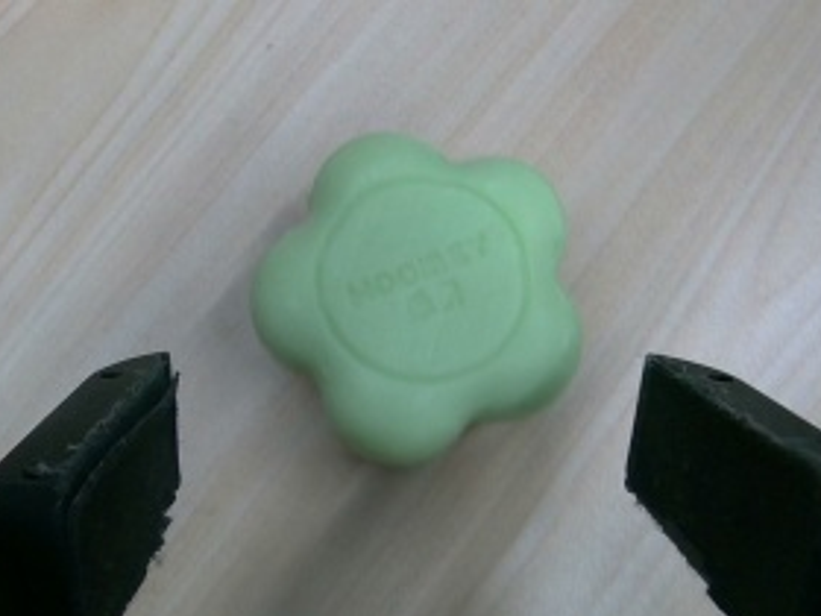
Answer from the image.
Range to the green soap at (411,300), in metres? Around 0.117 m.
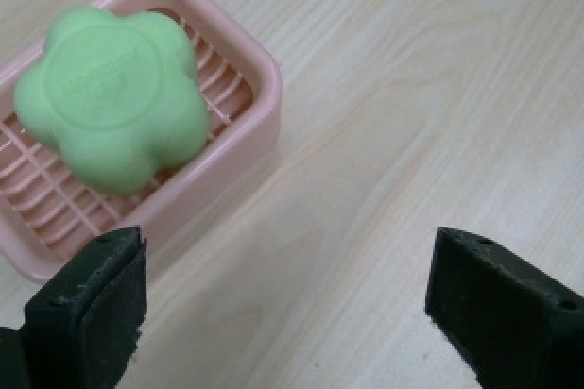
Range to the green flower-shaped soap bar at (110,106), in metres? Around 0.132 m.
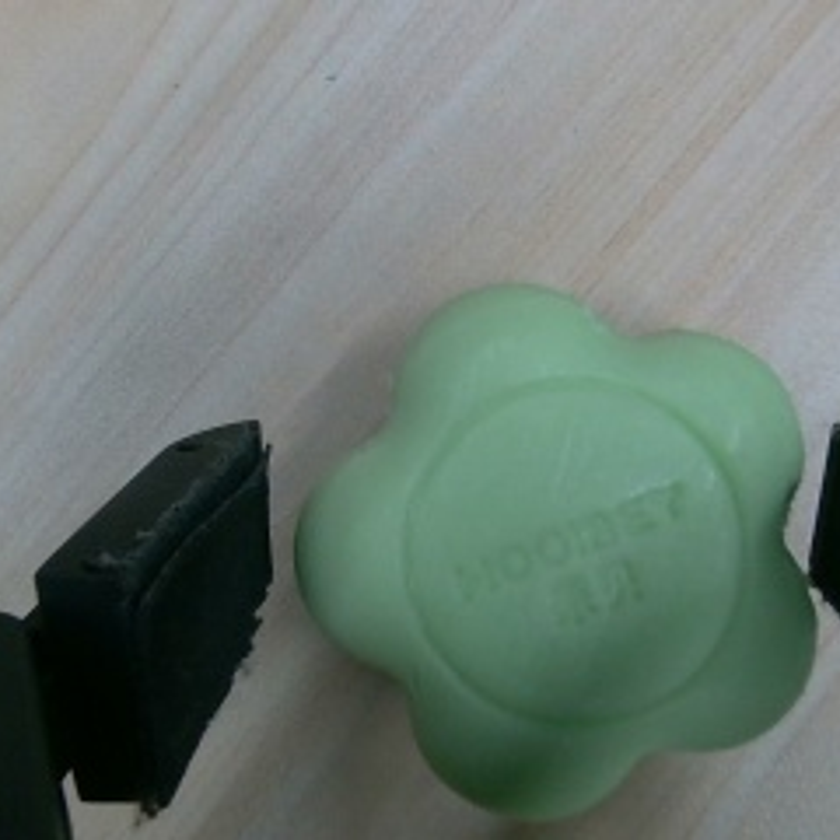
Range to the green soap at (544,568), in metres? Around 0.086 m.
